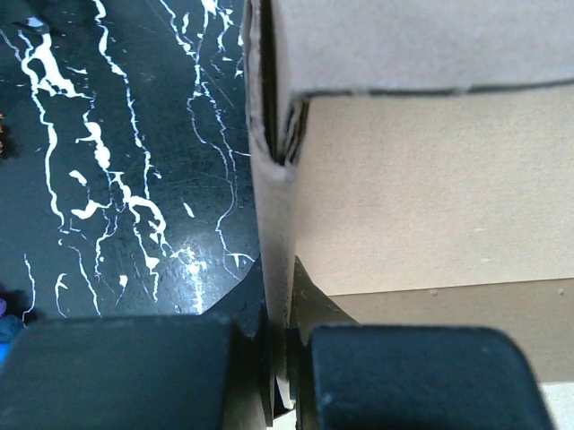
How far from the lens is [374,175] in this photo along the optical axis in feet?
0.563

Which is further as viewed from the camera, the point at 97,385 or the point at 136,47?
the point at 136,47

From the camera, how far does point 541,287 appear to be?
0.212 meters

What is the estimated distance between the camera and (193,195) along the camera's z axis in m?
0.211

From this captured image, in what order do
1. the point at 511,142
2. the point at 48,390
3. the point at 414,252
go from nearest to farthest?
the point at 48,390
the point at 511,142
the point at 414,252

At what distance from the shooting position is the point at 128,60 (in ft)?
0.675

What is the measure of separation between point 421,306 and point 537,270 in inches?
2.82

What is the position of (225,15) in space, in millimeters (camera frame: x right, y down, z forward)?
(-37, -121, 206)

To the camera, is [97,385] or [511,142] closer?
[97,385]

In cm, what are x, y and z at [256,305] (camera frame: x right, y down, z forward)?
(-0.7, 2.0, 8.0)

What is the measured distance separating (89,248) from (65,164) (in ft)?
0.172

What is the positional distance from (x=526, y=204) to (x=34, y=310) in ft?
0.947

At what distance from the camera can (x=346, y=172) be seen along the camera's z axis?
0.561ft

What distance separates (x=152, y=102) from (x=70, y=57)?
54 millimetres

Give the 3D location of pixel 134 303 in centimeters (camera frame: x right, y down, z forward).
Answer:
(-9.4, 5.2, 21.3)

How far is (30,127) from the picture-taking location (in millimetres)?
206

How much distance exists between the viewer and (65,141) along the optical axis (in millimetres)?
207

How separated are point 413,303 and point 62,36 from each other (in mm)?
262

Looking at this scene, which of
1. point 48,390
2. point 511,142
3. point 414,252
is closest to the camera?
point 48,390

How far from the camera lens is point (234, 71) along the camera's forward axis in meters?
0.208

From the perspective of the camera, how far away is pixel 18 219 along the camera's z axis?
0.209 metres

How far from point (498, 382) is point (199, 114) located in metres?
0.206

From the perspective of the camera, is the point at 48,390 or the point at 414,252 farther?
the point at 414,252
